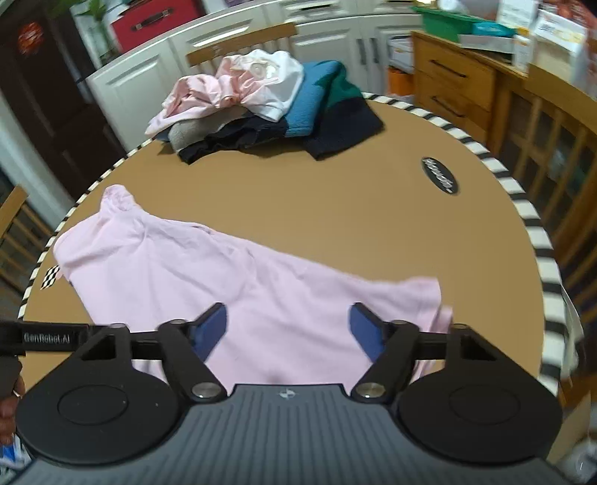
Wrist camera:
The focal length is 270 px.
Going straight from the cabinet @ <454, 86> to point <327, 120> covers 644 millimetres.
Seen from the camera, the cabinet @ <454, 86> lies at a depth of 678 millimetres.
Point <111, 421> appears at a camera distance of 39 millimetres.
The camera is separated from point <327, 120> by 408 millimetres.
